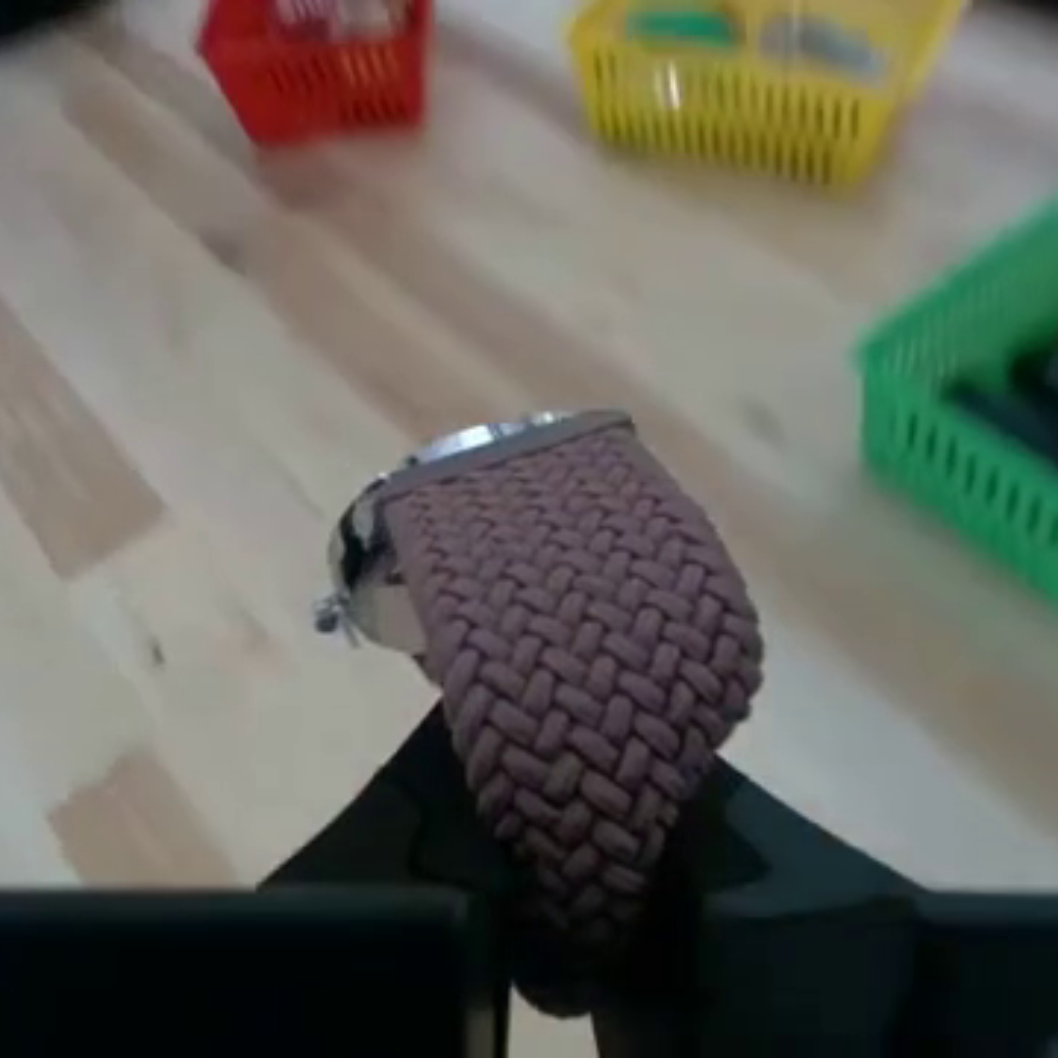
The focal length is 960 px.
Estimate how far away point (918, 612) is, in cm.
29.6
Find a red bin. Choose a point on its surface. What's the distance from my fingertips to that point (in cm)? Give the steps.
Where the fingertips would meet: at (536, 698), depth ≈ 10.9 cm
Red bin: at (310, 86), depth ≈ 46.0 cm
Ahead = object depth - fingertip depth = 46.0 - 10.9 = 35.1 cm
Right of the fingertips ≈ -7.5 cm
Down from the fingertips ≈ -23.5 cm
Distance = sqrt(ahead^2 + right^2 + down^2) = sqrt(35.1^2 + (-7.5)^2 + (-23.5)^2) = 42.9 cm
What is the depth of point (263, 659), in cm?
31.9
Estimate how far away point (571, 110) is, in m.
0.464
